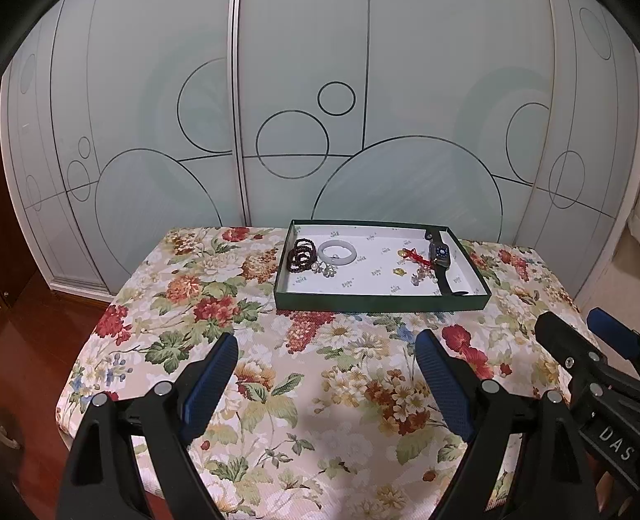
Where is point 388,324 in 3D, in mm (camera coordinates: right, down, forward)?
(93, 88, 330)

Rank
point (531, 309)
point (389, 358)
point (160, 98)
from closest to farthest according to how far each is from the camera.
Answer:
1. point (389, 358)
2. point (531, 309)
3. point (160, 98)

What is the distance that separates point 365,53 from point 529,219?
0.61 meters

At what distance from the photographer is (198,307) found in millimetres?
349

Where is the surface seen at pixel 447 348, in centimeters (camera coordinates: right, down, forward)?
(16.9, 11.7, 29.2)

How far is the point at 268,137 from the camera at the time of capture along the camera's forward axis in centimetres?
46.4

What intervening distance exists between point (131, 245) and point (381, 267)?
0.74 m

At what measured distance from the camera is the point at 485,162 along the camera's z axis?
44.9 centimetres

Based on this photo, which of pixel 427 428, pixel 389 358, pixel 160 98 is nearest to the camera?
pixel 427 428

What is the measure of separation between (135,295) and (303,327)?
1.012 feet

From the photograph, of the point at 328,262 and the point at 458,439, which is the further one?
the point at 328,262

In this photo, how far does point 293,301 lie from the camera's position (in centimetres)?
33.8

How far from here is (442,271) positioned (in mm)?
413

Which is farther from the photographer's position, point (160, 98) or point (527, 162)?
point (527, 162)

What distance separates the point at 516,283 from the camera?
39.4 cm

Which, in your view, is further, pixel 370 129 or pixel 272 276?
pixel 370 129

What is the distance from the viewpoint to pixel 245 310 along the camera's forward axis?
1.144 feet

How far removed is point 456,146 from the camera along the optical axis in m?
0.44

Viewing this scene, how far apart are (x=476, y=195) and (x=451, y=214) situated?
0.08 meters

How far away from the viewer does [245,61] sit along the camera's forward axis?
0.36 meters

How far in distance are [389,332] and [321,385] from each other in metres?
0.12

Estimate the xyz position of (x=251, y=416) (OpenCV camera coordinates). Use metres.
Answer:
(-0.074, 0.164, 0.224)

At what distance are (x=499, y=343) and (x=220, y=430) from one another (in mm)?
382
